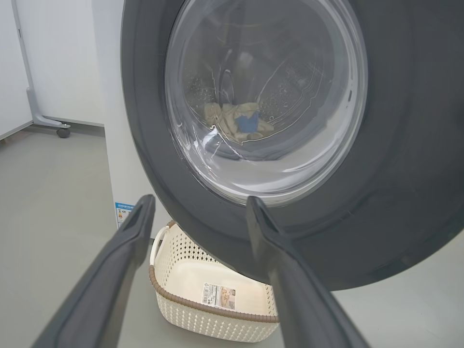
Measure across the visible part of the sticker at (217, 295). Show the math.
Real span ≈ 7.8 cm
Endpoints: (202, 293), (235, 299)
Span in the image = √((235 - 202)² + (299 - 293)²) = 34 px
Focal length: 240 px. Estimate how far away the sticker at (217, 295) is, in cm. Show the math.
Depth = focal length × real span / span in the image = 240 × 7.8 / 34 = 55.1 cm
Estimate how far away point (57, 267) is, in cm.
59.7
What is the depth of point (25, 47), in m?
1.05
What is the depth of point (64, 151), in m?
1.10
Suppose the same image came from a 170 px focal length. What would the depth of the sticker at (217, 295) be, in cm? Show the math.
Depth = focal length × real span / span in the image = 170 × 7.8 / 34 = 39.0 cm
